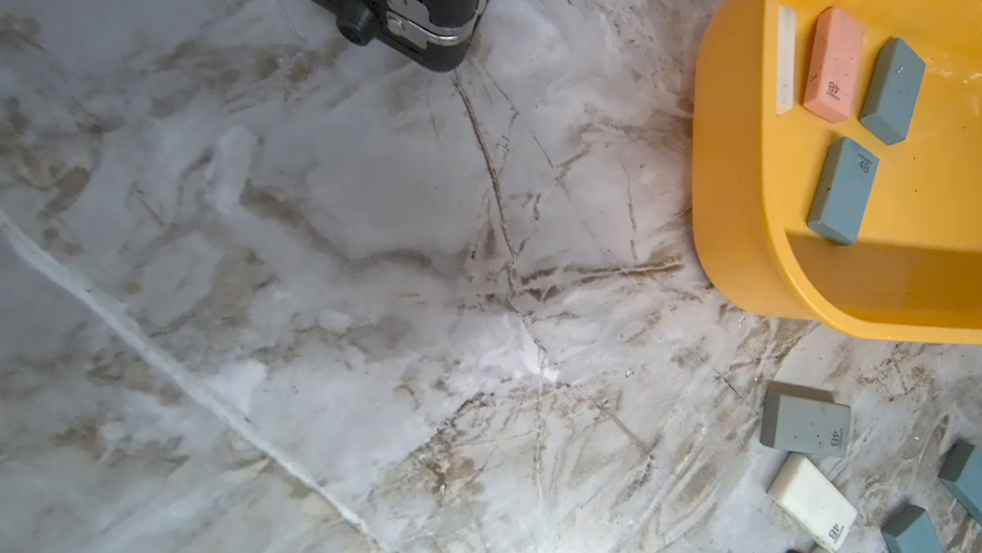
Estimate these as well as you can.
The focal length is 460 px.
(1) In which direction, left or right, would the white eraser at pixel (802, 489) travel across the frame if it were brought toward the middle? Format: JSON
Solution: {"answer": "left"}
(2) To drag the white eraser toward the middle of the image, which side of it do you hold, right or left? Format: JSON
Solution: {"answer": "left"}
